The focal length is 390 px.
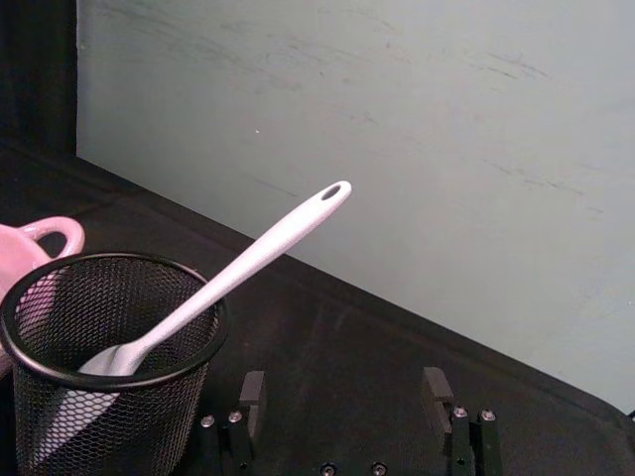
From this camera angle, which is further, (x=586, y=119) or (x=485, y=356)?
(x=586, y=119)

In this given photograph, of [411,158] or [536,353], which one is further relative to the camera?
[536,353]

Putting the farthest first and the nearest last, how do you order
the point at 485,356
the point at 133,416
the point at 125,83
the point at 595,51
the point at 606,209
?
1. the point at 125,83
2. the point at 606,209
3. the point at 595,51
4. the point at 485,356
5. the point at 133,416

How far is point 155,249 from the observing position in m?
0.38

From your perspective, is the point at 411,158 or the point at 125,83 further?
the point at 125,83

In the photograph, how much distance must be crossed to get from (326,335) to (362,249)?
41.6 cm

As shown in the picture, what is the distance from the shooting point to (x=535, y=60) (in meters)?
0.57

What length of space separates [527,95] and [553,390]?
430mm

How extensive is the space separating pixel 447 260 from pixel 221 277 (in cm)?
60.0

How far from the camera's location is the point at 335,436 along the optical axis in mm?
280

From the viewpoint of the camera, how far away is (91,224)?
385mm

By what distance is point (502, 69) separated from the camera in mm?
586

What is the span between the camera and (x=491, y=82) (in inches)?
23.48

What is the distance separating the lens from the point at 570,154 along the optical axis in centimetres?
60.0

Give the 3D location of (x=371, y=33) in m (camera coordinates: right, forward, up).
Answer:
(0.087, 0.621, 0.329)

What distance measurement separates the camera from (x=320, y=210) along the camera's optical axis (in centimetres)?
19.2

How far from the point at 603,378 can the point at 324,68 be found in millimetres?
755

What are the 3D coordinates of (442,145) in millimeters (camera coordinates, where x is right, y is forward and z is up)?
(208, 650, 155)

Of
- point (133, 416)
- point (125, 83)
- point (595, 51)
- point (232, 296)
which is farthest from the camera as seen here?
point (125, 83)

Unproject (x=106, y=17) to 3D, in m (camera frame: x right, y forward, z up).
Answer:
(-0.408, 0.750, 0.429)

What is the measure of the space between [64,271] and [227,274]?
0.08m

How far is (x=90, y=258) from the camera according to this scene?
19.4 centimetres

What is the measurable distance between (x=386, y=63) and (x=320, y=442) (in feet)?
1.86
